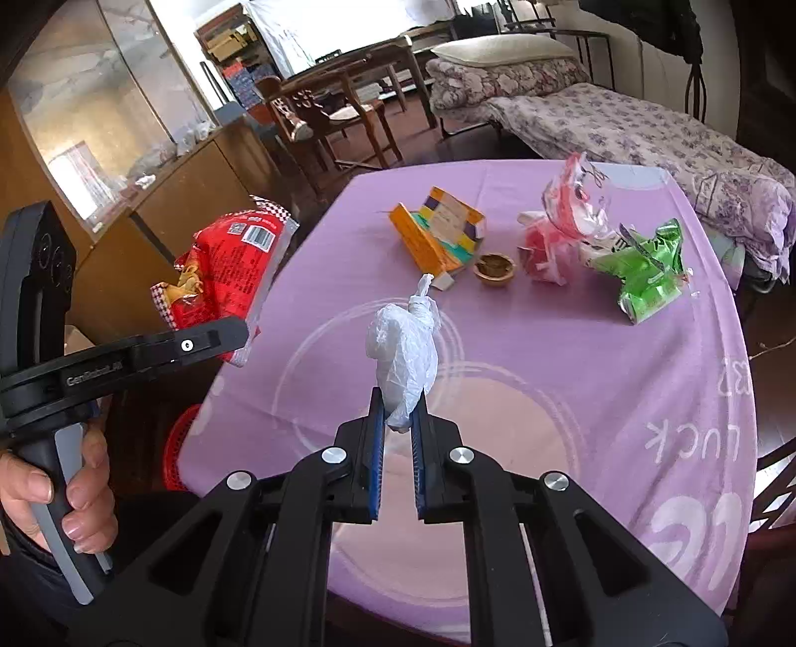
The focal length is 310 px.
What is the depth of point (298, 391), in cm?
24.1
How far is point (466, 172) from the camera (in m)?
0.364
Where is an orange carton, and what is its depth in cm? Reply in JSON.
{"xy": [433, 234], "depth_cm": 29.3}
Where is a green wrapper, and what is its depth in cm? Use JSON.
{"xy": [647, 274], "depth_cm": 14.1}
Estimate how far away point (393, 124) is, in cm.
219.1
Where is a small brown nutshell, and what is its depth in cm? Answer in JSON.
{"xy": [498, 267], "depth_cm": 23.2}
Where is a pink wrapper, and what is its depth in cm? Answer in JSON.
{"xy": [557, 239], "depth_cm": 18.1}
